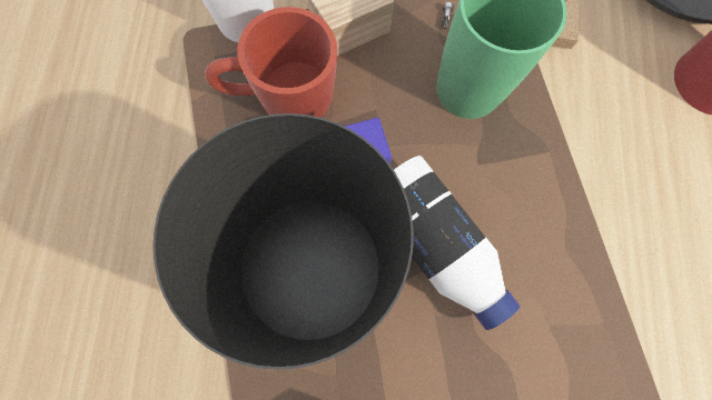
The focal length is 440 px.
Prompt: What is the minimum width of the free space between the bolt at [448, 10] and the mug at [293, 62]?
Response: 4.4 in

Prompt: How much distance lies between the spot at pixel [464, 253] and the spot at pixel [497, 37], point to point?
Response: 7.2 in

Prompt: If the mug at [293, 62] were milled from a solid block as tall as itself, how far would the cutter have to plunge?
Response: 2.3 in

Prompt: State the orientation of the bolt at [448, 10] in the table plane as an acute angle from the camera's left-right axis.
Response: 78°

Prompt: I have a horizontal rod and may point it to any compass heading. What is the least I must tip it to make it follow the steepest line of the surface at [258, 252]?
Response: 0°

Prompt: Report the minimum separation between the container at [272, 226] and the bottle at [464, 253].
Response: 0.4 in

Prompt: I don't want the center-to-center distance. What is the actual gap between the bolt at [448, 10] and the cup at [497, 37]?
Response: 1.3 in

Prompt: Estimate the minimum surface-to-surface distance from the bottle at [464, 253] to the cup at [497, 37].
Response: 2.3 in

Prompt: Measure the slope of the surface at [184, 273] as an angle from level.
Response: 89°

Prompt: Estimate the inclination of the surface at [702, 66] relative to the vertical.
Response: 4°

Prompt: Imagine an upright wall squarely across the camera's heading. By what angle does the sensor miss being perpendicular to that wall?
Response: 15°

